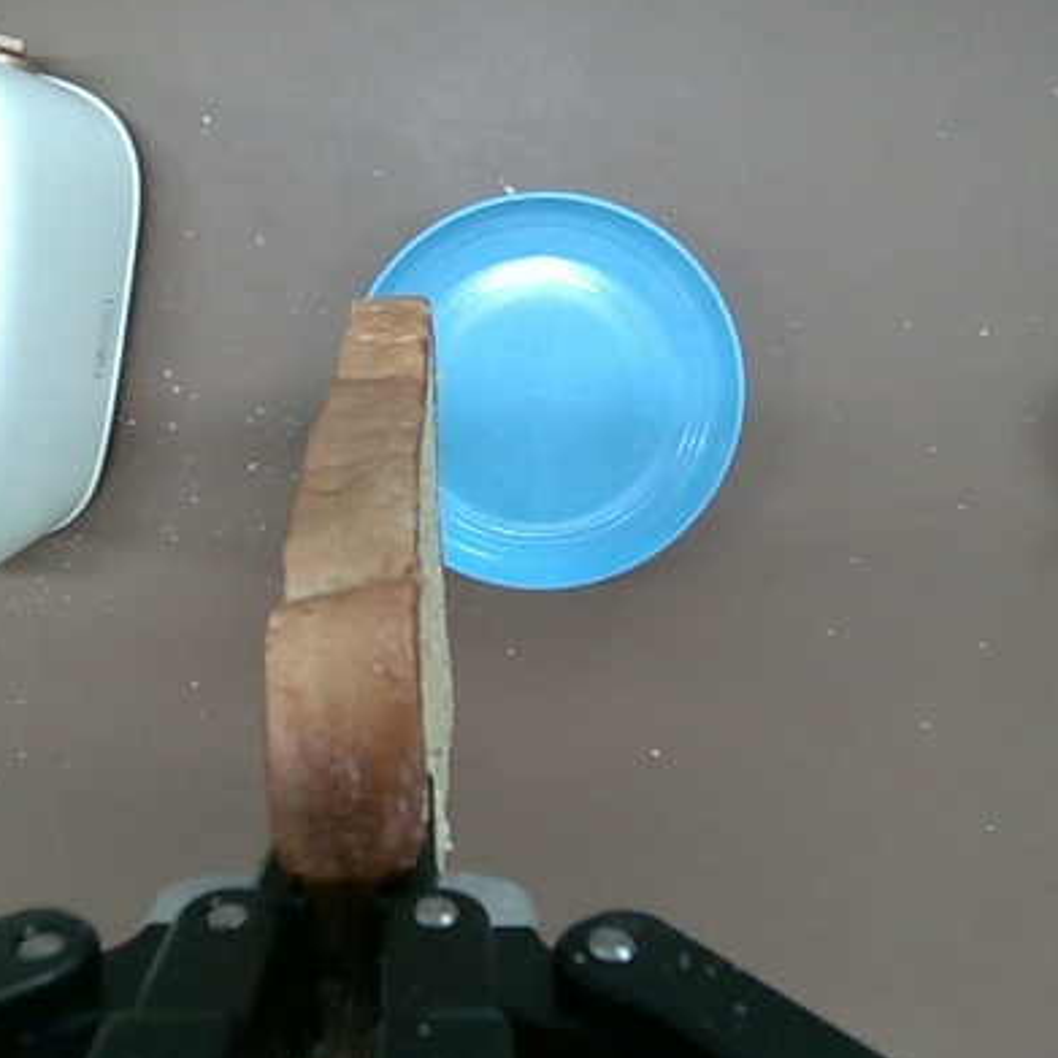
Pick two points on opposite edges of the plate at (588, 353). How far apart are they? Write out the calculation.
Actual size ≈ 19.4 cm
Edge pixels: (521, 194), (625, 569)
Size in the image = √((625 − 521)² + (569 − 194)²) = 389 px
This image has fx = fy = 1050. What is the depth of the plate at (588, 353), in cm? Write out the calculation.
Distance = focal length × actual size / size in the image = 1050 × 19.4 / 389 = 52.4 cm
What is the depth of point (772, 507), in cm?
55.0
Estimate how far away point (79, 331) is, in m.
0.465
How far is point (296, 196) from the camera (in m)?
0.528
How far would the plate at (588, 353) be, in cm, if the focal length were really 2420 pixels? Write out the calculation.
Distance = focal length × actual size / size in the image = 2420 × 19.4 / 389 = 120.7 cm
